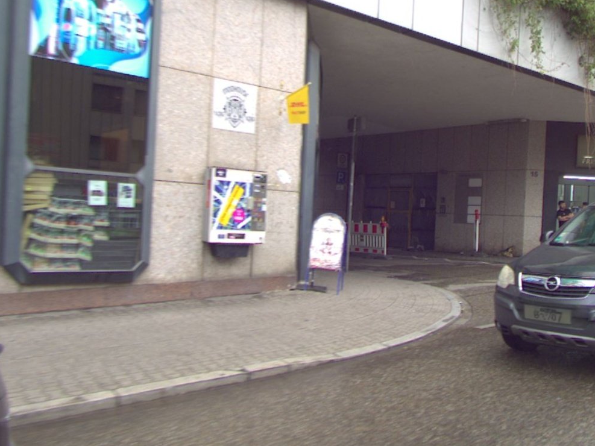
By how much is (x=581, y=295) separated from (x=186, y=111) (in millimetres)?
5518

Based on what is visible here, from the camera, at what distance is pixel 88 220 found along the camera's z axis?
759cm

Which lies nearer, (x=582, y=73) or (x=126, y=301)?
(x=126, y=301)

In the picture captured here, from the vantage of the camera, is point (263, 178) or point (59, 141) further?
point (59, 141)

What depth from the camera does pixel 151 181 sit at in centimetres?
788

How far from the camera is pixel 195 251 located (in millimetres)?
8534

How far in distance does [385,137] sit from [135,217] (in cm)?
1675

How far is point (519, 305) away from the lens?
570 cm

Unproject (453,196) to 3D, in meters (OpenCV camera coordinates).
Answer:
(5.47, -0.88, 20.92)

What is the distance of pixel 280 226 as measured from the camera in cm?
937

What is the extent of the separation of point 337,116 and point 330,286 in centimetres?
1182

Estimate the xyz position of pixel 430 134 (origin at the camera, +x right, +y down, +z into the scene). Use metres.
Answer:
(4.86, -3.10, 21.72)

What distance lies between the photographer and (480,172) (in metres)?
20.1

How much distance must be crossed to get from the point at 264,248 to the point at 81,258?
2.77 meters

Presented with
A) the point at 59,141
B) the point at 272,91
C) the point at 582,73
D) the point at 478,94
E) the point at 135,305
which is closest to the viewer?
the point at 135,305

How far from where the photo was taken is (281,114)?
367 inches

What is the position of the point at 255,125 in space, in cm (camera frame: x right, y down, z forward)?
(-63, -142, 904)

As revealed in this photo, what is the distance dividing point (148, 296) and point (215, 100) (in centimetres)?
281

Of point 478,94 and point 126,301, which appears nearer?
point 126,301

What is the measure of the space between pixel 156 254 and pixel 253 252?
1540 mm

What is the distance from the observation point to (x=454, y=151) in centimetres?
2095

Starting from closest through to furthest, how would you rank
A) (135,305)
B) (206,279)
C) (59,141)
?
(135,305) < (206,279) < (59,141)

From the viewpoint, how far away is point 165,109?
8206 millimetres
